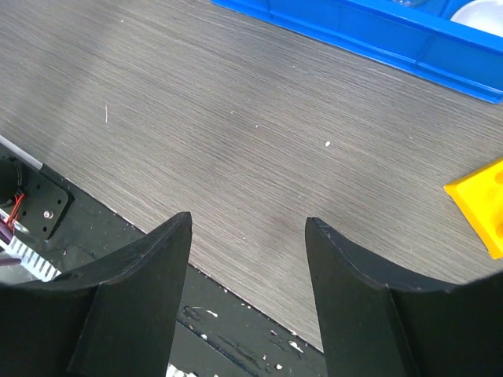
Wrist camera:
> Does the blue bin at <418, 41> sit on the left-hand side of the gripper in this picture? True or false?
False.
> Project the fingertip-to-blue bin at <418, 41> vector onto the approach axis: how long is it?
About 0.185 m along the axis.
